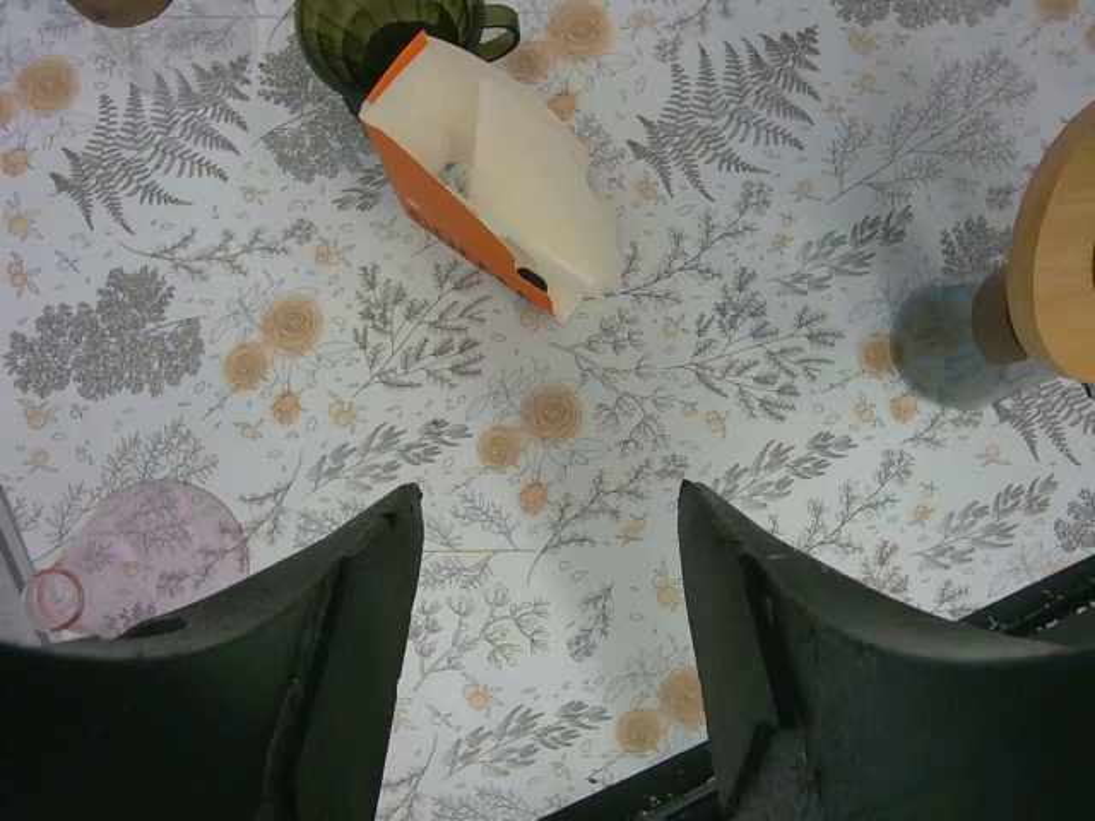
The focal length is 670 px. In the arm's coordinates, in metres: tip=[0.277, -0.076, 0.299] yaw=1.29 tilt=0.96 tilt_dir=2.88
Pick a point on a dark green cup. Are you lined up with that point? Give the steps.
Dark green cup: at (351, 38)
Going straight down, the gripper lands at: (563, 486)
Offset right in the picture ≈ -0.130 m
Offset up in the picture ≈ 0.274 m
Picture right, in the arm's axes = (cos(yaw), sin(yaw)) = (cos(1.29), sin(1.29)) = (0.277, 0.961)
Picture up, in the arm's axes = (-sin(yaw), cos(yaw)) = (-0.961, 0.277)
Move = offset right × picture right + offset up × picture up = -0.130 × (0.277, 0.961) + 0.274 × (-0.961, 0.277) = (-0.299, -0.049) m
New position = tip + move = (0.277, -0.076) + (-0.299, -0.049) = (-0.022, -0.125) m
Distance to move = √((-0.299)² + (-0.049)²) = 0.303 m
Lined up (within 0.02 m)? 0.303 ≥ 0.02, so no
